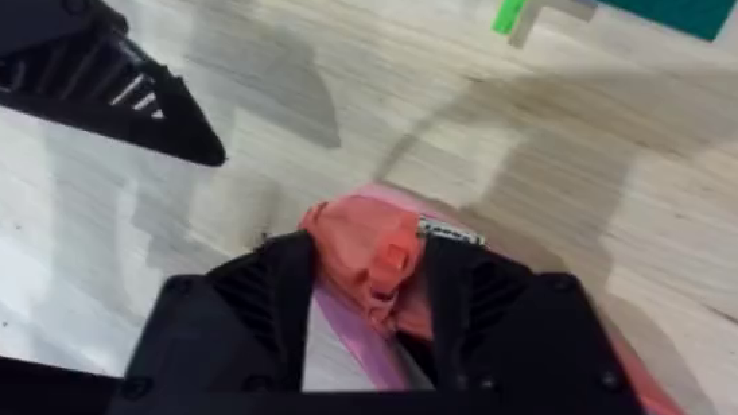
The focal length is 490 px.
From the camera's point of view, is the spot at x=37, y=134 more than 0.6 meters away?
no

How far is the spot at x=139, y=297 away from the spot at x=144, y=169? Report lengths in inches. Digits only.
3.5

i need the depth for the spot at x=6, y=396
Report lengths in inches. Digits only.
6.8

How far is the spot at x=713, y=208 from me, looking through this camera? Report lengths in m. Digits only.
0.234

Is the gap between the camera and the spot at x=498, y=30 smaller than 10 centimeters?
no

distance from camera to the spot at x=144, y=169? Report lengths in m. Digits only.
0.322

